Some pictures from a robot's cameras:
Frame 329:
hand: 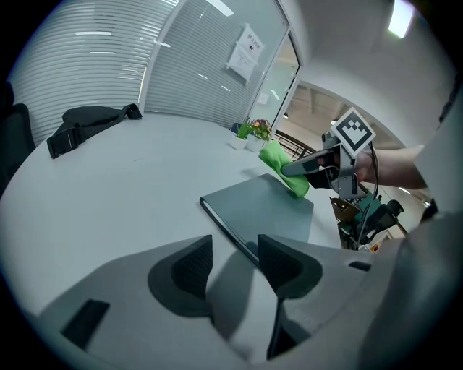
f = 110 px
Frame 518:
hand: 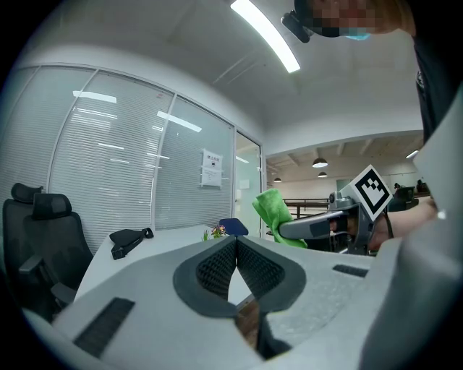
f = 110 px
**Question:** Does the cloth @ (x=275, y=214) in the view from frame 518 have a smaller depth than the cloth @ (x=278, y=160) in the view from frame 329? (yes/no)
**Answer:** Yes.

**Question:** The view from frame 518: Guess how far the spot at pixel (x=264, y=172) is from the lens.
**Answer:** Approx. 251.2cm.

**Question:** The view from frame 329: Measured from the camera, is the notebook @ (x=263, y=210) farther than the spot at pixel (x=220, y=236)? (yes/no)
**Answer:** Yes.

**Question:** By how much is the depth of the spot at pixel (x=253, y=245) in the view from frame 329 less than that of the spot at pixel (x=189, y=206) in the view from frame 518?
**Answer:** 109.4cm.

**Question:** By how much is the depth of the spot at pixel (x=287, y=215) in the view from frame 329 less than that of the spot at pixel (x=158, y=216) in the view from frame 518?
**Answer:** 78.3cm.

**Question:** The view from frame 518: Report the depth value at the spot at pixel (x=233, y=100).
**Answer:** Approx. 191.1cm.

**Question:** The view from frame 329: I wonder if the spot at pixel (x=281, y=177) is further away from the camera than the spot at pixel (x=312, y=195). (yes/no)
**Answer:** No.

